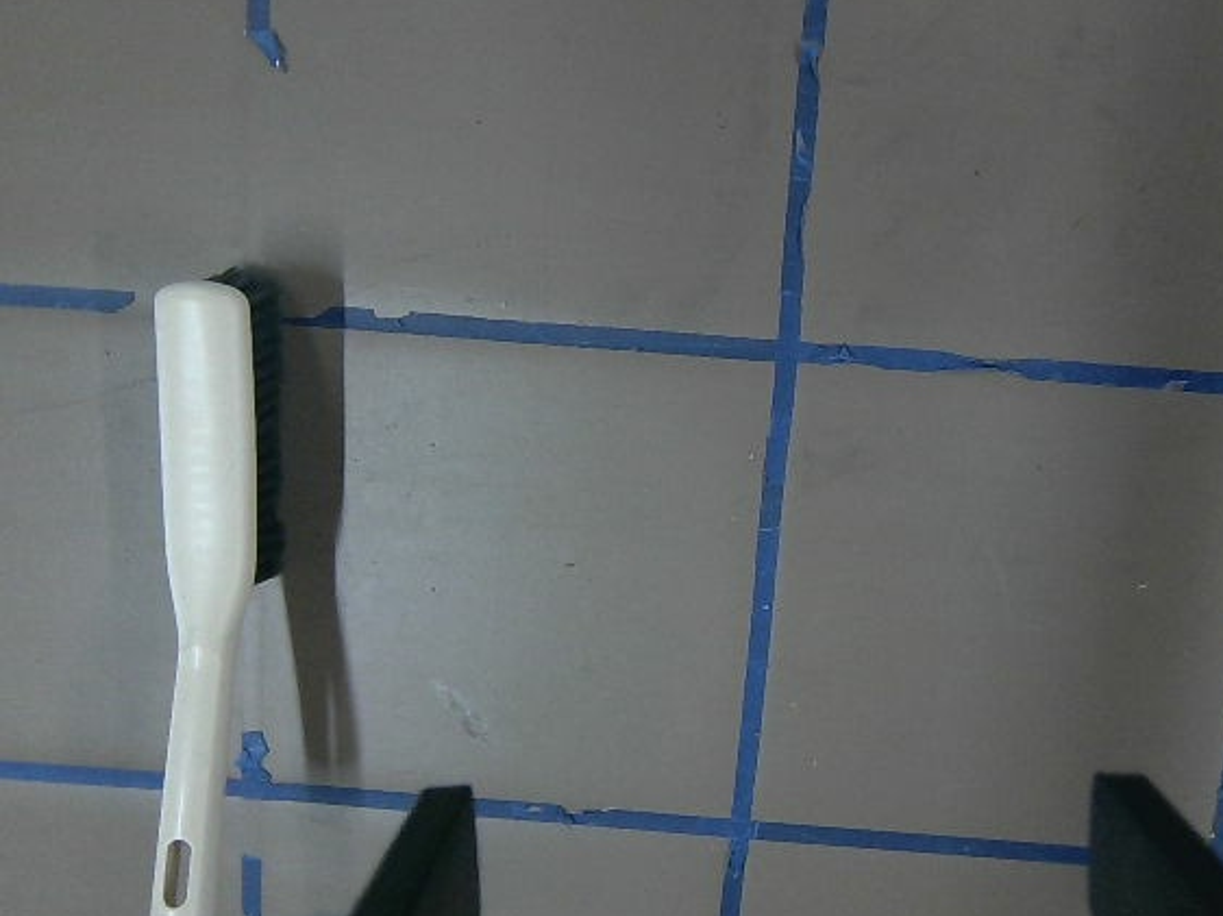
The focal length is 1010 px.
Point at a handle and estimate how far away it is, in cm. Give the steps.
Location: (201, 721)
Opposite edges: (163, 783), (223, 789)
Size in pixels = √((223 - 163)² + (789 - 783)²) = 60 px
Physical size ≈ 2.4 cm
Distance = focal length · physical size / size in pixels = 1010 · 2.4 / 60 = 40.4 cm
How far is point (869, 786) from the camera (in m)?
0.50
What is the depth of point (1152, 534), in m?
0.48
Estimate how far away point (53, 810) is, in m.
0.51
